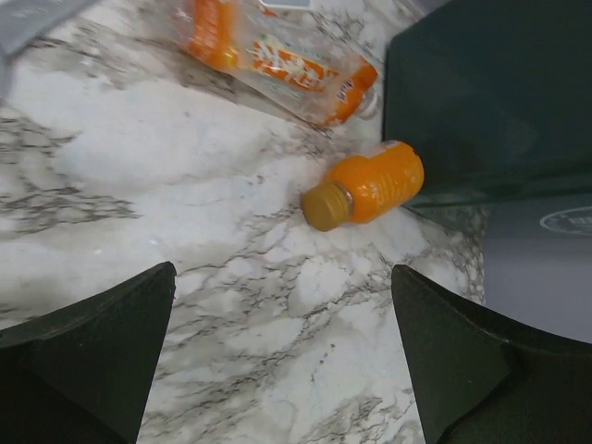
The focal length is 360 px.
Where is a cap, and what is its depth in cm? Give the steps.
Pixel: (326, 203)
Opposite edges: (305, 217), (347, 196)
Apparent size = √((347 − 305)² + (217 − 196)²) = 47 px
Physical size ≈ 4.1 cm
Depth = focal length × physical size / apparent size = 360 × 4.1 / 47 = 31.4 cm
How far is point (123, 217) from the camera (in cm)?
22.2
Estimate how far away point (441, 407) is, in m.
0.10
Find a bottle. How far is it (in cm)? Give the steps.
Pixel: (363, 187)
Opposite edges: (347, 157), (377, 217)
Apparent size = √((377 − 347)² + (217 − 157)²) = 67 px
Physical size ≈ 5.9 cm
Depth = focal length × physical size / apparent size = 360 × 5.9 / 67 = 31.7 cm
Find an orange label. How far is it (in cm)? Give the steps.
Pixel: (274, 62)
Opposite edges: (286, 82), (296, 55)
Apparent size = √((296 − 286)² + (82 − 55)²) = 29 px
Physical size ≈ 2.1 cm
Depth = focal length × physical size / apparent size = 360 × 2.1 / 29 = 26.1 cm
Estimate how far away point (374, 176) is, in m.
0.31
